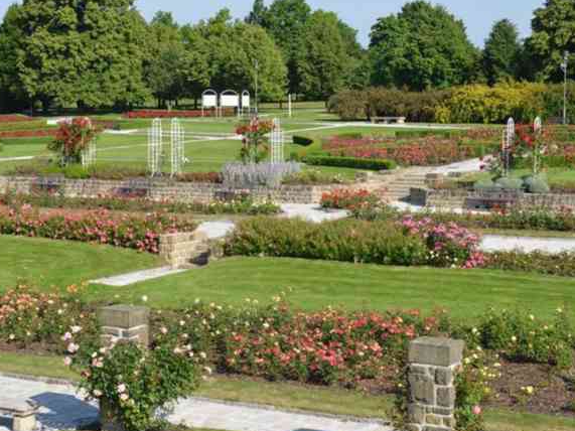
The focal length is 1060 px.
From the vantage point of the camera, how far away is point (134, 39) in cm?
7122

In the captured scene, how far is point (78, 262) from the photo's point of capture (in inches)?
804

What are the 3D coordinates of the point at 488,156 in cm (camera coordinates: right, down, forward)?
(690, -202, 3674)

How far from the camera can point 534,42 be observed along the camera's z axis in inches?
2586

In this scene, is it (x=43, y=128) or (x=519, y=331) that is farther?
(x=43, y=128)

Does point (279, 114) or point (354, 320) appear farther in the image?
point (279, 114)

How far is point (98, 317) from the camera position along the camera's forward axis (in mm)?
14386

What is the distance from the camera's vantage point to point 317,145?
40.0 metres

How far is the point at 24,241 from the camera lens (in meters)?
22.2

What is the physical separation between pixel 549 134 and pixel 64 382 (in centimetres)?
1980

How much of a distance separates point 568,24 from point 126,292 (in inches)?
2072

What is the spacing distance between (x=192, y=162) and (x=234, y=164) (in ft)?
27.2

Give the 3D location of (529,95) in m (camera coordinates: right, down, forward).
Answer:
(12.87, -6.42, 57.10)

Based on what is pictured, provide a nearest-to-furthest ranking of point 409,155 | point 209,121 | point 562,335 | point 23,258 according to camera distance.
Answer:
1. point 562,335
2. point 23,258
3. point 409,155
4. point 209,121

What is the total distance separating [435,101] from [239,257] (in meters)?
44.8

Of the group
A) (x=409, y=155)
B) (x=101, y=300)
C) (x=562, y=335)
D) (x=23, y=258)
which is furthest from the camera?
(x=409, y=155)

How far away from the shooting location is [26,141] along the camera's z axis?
47780mm

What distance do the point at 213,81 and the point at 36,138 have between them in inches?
1201

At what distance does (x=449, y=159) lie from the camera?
36870 mm

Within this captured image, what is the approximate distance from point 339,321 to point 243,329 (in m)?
1.25

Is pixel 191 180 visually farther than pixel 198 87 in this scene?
No

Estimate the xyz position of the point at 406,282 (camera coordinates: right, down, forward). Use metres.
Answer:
(1.88, 1.06, 16.89)

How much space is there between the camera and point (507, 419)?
10.8 metres
